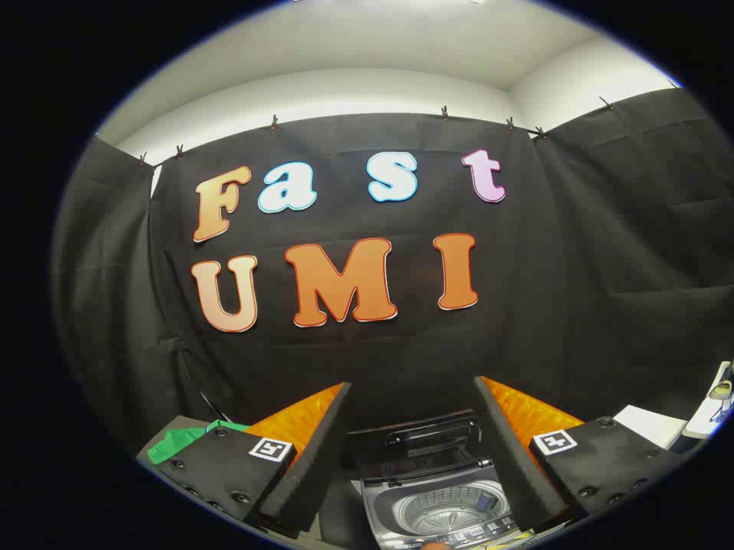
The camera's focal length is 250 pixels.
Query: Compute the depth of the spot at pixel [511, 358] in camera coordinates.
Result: 892 mm, roughly.
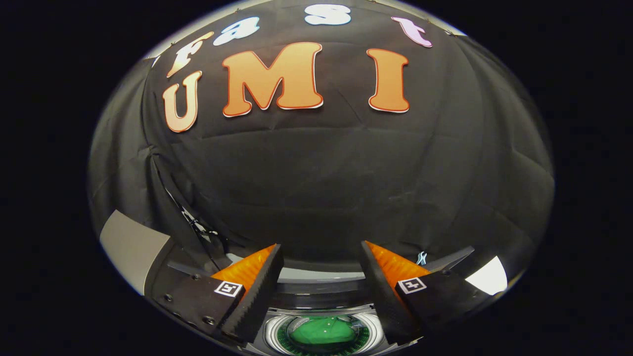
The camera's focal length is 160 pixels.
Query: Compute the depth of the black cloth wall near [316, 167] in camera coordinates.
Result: 630 mm, roughly.
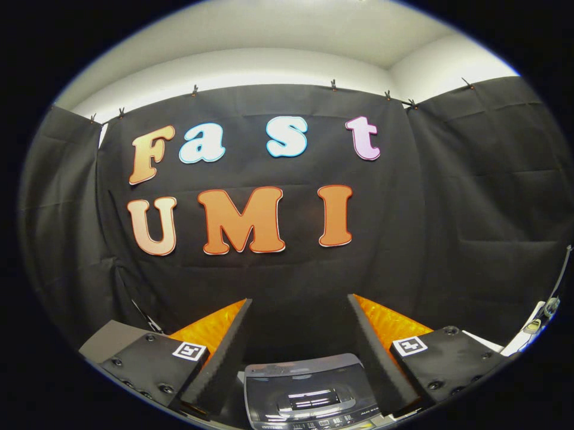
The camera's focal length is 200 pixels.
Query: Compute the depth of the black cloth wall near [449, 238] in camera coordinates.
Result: 776 mm, roughly.
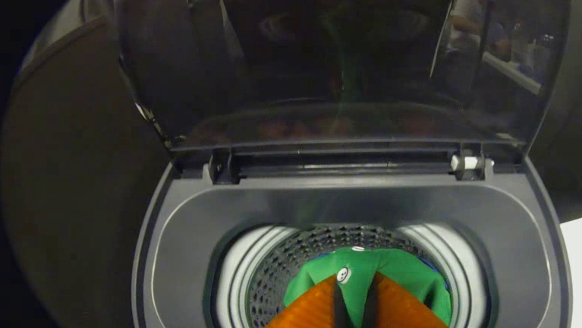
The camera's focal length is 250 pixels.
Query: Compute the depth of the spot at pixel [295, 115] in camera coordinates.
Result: 221 mm, roughly.
